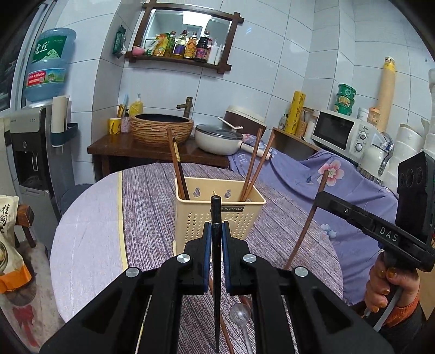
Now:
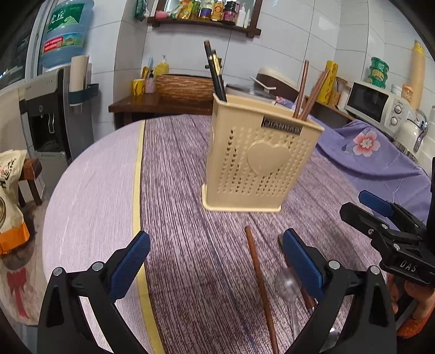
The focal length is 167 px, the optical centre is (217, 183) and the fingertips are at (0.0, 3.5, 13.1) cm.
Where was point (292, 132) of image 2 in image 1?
[236, 210]
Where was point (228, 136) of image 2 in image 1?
[186, 219]
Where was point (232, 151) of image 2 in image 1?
[191, 227]
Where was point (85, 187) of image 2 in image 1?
[80, 243]
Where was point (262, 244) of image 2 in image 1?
[220, 286]
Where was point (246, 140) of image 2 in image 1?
[200, 220]
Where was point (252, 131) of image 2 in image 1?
[204, 214]
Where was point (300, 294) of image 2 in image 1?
[251, 321]
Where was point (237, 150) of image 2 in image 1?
[194, 226]
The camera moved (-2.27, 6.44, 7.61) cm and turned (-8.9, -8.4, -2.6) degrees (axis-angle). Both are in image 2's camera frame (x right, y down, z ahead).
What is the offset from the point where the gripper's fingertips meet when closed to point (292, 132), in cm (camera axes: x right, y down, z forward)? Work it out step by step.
Match in image 1: (236, 210)
Lens distortion: too large to triangulate
Depth ≈ 17.6 cm
Right of the camera ≈ 8.8 cm
Down from the camera ≈ -6.0 cm
Offset = (right, down, depth) - fingertips = (8.8, -6.0, 17.6) - (0.0, 3.5, 13.1) = (8.8, -9.5, 4.5) cm
If I closed now, would that point be between the fingertips? no
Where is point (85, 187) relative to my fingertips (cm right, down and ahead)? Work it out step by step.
Match in image 1: (80, 243)
Lens distortion: too large to triangulate
Depth ≈ 22.5 cm
Right of the camera ≈ -23.1 cm
Down from the camera ≈ 0.8 cm
Offset = (right, down, depth) - fingertips = (-23.1, 0.8, 22.5) - (0.0, 3.5, 13.1) = (-23.1, -2.7, 9.4) cm
If I closed now, would that point be between the fingertips? no
